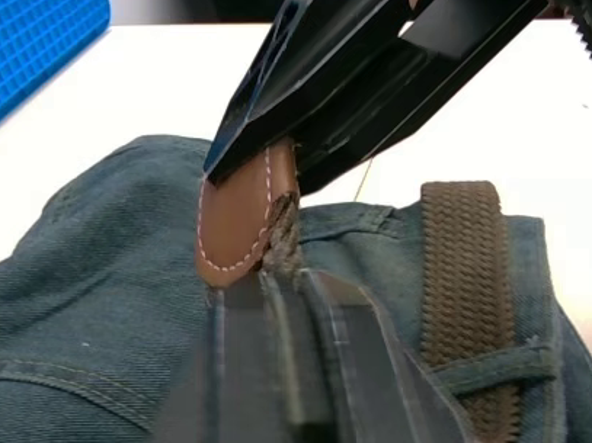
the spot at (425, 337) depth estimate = 0.16 m.
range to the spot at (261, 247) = 0.11 m.
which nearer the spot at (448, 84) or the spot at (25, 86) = The spot at (448, 84).
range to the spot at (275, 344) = 0.07 m.
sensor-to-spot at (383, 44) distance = 0.12 m.
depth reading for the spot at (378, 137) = 0.13 m.
